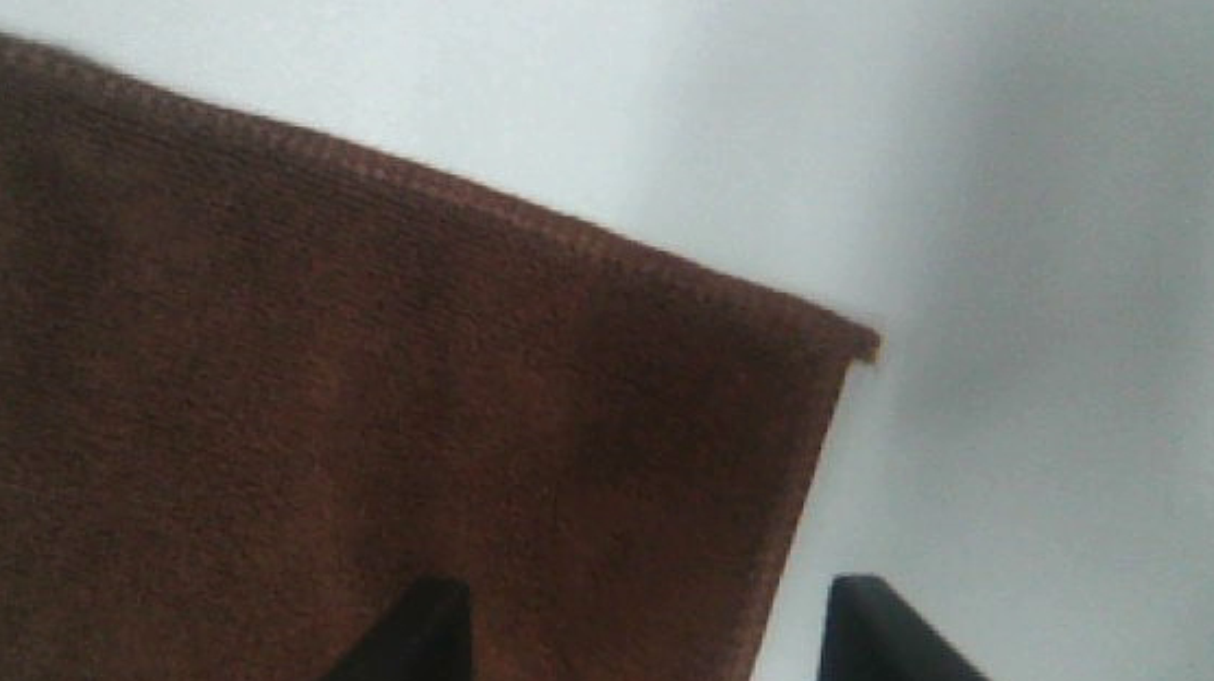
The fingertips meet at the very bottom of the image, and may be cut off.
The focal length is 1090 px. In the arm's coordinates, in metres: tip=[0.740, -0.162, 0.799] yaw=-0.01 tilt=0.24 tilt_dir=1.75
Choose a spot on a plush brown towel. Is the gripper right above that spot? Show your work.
Plush brown towel: at (278, 372)
Going straight down, the gripper lands at: (652, 531)
Gap right in the picture ≈ -0.058 m
Gap up in the picture ≈ 0.024 m
Picture right, in the arm's axes = (cos(yaw), sin(yaw)) = (cos(-0.01), sin(-0.01)) = (1.000, -0.010)
Picture up, in the arm's axes = (-sin(yaw), cos(yaw)) = (0.010, 1.000)
Move = gap right · picture right + gap up · picture up = -0.058 · (1.000, -0.010) + 0.024 · (0.010, 1.000) = (-0.058, 0.025) m
Goal = tip + move = (0.740, -0.162) + (-0.058, 0.025) = (0.682, -0.137) m
Distance to move = √((-0.058)² + 0.025²) = 0.063 m
Lined up (within 0.02 m)? 0.063 ≥ 0.02, so no
